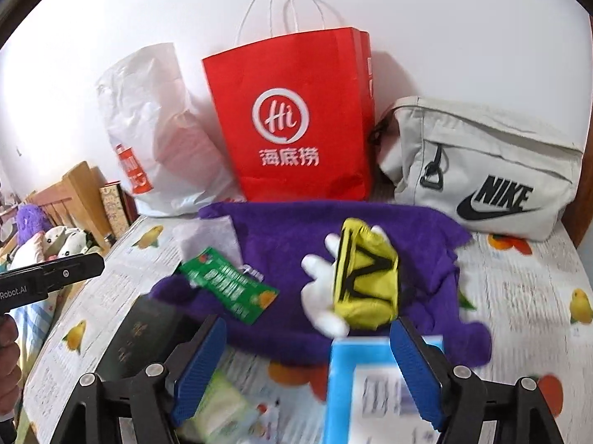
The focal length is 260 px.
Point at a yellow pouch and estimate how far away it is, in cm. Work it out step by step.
Position in the image: (365, 285)
Opposite edges: (364, 330), (370, 226)
Size in pixels = sqrt((370 - 364)**2 + (330 - 226)**2) = 104 px
True size ~ 10.7 cm
Distance from the camera = focal length * true size / size in pixels = 260 * 10.7 / 104 = 26.8 cm
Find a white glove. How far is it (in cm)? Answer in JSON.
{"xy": [324, 289], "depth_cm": 26.9}
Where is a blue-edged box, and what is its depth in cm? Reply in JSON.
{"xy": [370, 417], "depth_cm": 14.1}
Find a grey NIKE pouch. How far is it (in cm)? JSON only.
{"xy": [482, 169], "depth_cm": 26.7}
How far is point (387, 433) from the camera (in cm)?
13.1
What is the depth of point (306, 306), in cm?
25.8
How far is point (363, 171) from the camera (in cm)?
35.6
